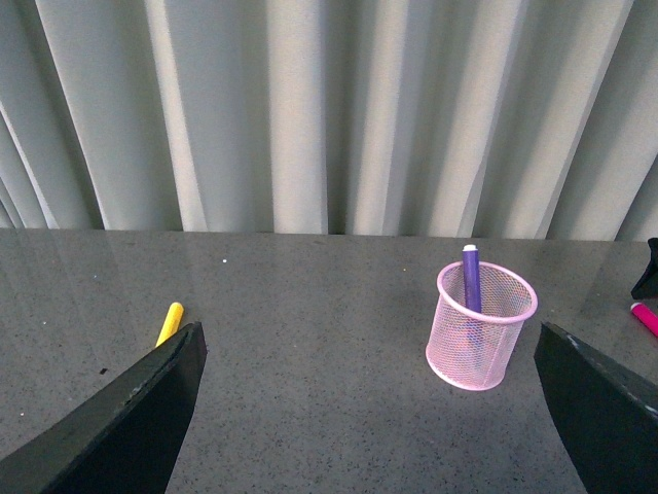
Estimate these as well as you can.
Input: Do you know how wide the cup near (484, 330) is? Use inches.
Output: Approx. 3.0in
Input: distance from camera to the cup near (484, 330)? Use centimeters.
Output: Approx. 35.6cm
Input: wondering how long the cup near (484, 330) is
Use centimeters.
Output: Approx. 12.5cm
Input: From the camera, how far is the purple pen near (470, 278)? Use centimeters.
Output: Approx. 40.2cm
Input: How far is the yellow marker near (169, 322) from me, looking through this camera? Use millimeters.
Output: Approx. 453mm
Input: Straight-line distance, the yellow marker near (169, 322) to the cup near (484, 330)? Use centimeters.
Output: Approx. 32.7cm
